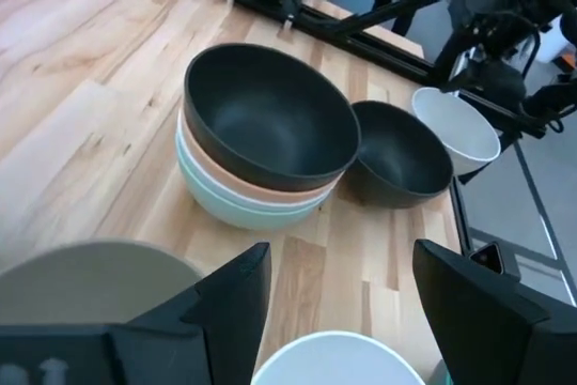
[INFO] the black bowl @ <270, 117> lateral position vs fingertips (centimeters): 4.9 to the left
[INFO] the black bowl @ <270, 117> along-axis offset from the jaw tips (centimeters): 25.9
[INFO] EE vertical move in image to aim at the black bowl @ <270, 117>: up
